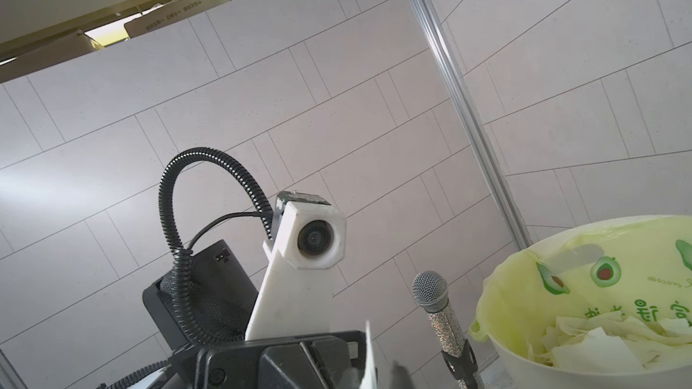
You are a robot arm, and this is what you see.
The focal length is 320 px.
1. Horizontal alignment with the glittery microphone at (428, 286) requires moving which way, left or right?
Right
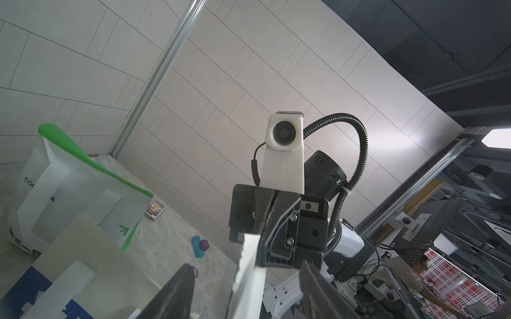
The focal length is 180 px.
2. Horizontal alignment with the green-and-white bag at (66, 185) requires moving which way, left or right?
Left
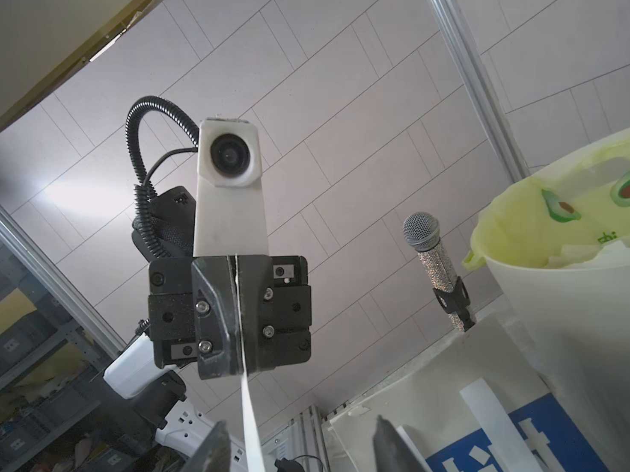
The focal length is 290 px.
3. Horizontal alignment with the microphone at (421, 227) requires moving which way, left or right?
Right
